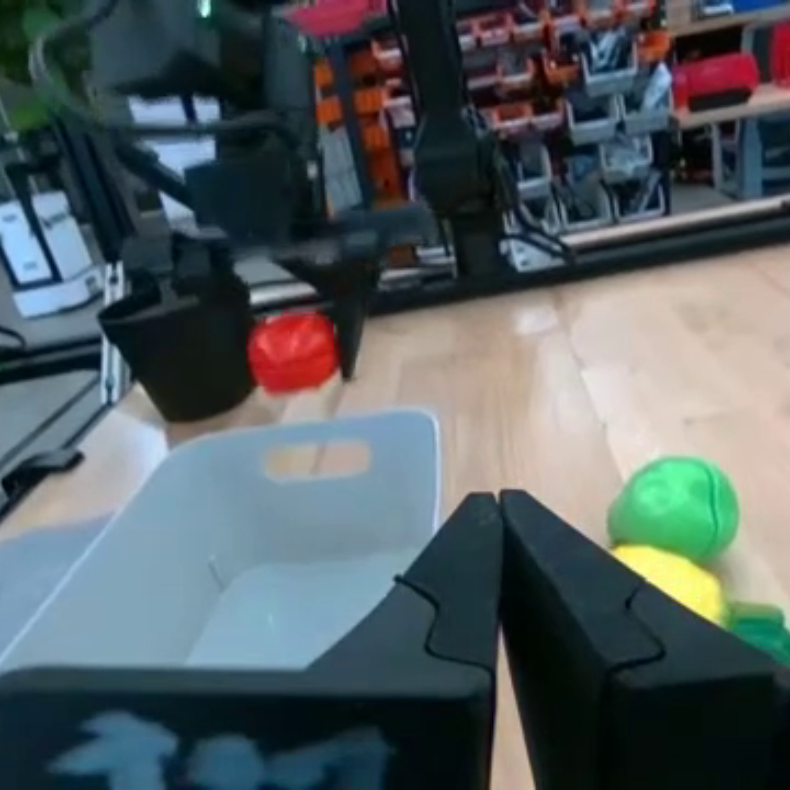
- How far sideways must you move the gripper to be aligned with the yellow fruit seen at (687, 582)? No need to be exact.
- Right 9 centimeters
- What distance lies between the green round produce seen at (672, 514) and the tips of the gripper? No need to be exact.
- 23 centimeters
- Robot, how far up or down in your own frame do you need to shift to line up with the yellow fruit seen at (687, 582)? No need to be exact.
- Down 11 centimeters
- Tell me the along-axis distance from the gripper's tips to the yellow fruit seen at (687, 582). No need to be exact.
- 14 centimeters
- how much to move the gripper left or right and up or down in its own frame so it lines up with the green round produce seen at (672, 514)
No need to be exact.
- Right 10 centimeters, down 10 centimeters
